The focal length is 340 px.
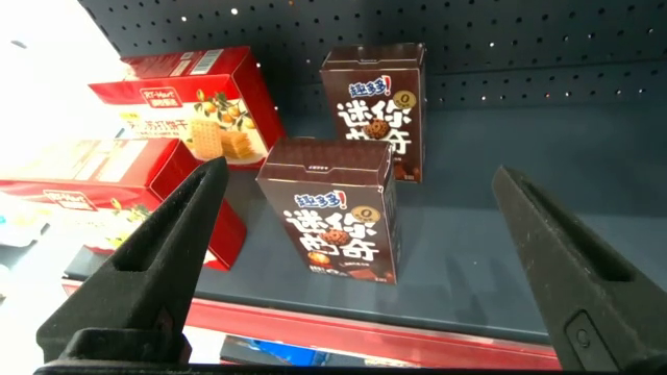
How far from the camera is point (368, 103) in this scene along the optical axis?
32.5 centimetres

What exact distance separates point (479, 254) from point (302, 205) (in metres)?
0.191

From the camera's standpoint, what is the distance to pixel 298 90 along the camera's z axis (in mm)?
482

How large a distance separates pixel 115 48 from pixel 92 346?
55.8 centimetres

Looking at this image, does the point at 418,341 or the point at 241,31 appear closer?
the point at 418,341

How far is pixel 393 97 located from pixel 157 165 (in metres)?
0.210

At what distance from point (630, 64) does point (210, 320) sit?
1.770 ft

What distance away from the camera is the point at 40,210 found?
33.7cm

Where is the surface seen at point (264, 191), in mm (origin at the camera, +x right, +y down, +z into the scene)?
(-49, -1, 246)

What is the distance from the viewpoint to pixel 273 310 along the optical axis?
33.5 cm

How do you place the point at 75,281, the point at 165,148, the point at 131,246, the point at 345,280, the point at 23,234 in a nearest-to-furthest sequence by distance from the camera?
the point at 131,246, the point at 165,148, the point at 345,280, the point at 75,281, the point at 23,234

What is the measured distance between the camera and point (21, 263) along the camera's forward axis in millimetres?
1701

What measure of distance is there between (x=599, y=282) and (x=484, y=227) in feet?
0.953

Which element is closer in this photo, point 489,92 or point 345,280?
point 345,280

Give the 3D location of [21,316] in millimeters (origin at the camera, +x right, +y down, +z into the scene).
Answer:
(-1401, 557, 1526)

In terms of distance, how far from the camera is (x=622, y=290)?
0.240 feet

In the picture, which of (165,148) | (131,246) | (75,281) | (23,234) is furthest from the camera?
(23,234)

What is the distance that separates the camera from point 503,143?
413mm

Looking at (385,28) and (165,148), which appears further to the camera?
(385,28)

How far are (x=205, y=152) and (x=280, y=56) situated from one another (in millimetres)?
159

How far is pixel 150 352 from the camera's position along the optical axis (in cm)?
7.0

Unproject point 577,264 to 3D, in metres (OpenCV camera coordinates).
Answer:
(0.057, 0.017, 0.080)

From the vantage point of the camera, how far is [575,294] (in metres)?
0.080
